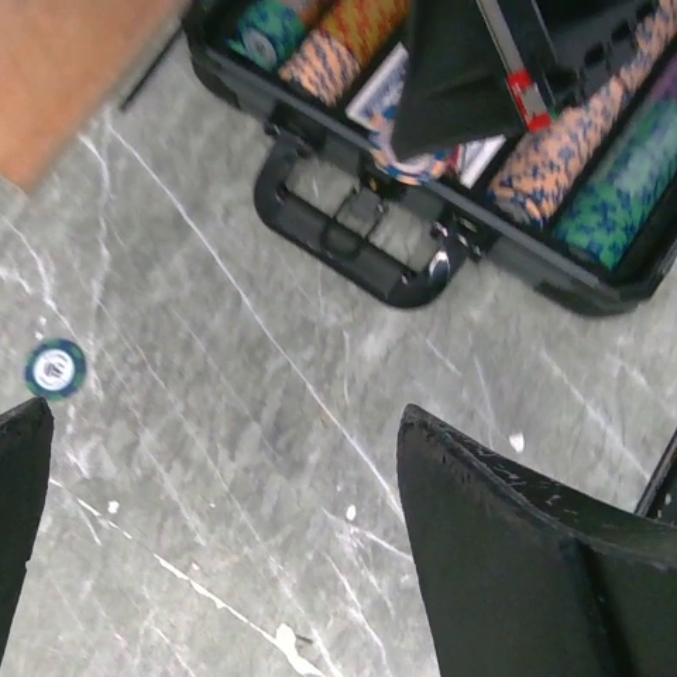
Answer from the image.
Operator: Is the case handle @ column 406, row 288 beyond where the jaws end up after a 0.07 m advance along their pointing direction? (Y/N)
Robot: Y
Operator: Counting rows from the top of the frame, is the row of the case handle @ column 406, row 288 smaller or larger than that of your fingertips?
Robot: smaller
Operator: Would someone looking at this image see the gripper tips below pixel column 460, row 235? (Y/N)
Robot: Y
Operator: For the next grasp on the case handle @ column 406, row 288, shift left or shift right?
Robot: right
